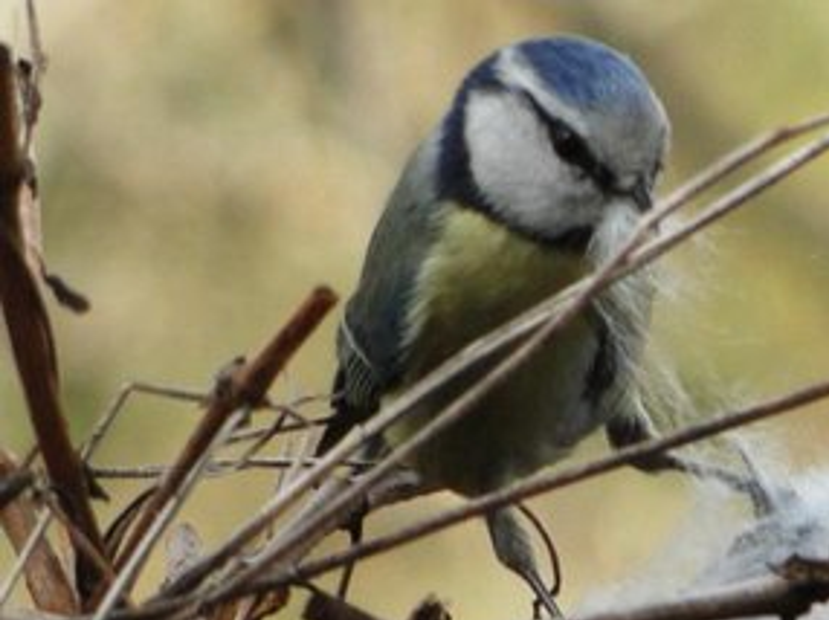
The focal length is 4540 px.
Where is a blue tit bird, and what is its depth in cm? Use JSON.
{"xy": [505, 259], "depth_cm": 94.7}
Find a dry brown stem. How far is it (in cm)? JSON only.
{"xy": [688, 609], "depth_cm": 66.7}
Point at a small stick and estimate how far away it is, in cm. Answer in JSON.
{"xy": [662, 447], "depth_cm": 66.6}
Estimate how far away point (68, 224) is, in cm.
127.8
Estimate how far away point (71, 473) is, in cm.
69.3
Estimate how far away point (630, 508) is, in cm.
128.8
